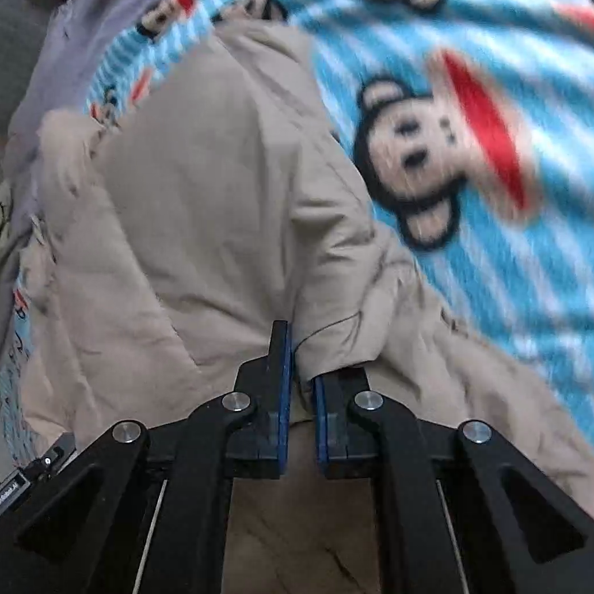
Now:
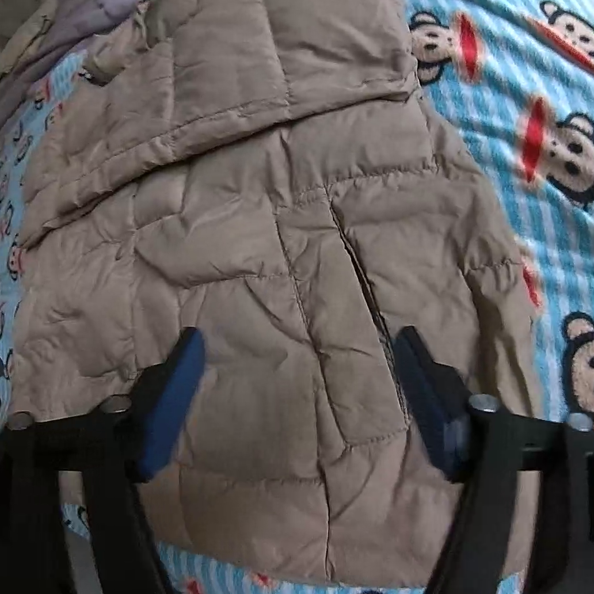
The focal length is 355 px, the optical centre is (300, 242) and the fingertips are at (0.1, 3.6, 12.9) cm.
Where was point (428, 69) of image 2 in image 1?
[428, 214]
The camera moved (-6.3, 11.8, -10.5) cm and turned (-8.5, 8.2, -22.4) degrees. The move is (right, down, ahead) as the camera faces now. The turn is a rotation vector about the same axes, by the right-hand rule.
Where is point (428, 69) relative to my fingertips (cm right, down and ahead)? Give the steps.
In image 1: (428, 214)
Lens distortion: too large to triangulate
Depth ~ 23.4 cm
Right of the camera ~ 9.8 cm
Down from the camera ~ -13.1 cm
Offset = (right, down, depth) - fingertips = (9.8, -13.1, 23.4) - (0.1, 3.6, 12.9) = (9.7, -16.7, 10.5) cm
Would the fingertips close on that exact spot? no
